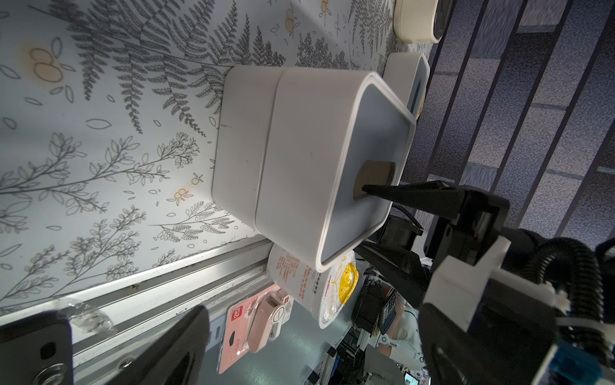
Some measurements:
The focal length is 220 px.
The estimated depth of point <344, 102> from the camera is 0.115 meters.
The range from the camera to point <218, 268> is 0.230 meters.
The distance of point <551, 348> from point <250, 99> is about 0.194 meters.
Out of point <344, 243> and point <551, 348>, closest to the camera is point <551, 348>.
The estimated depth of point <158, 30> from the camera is 0.132 meters.
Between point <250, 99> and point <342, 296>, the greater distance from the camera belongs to point <342, 296>.
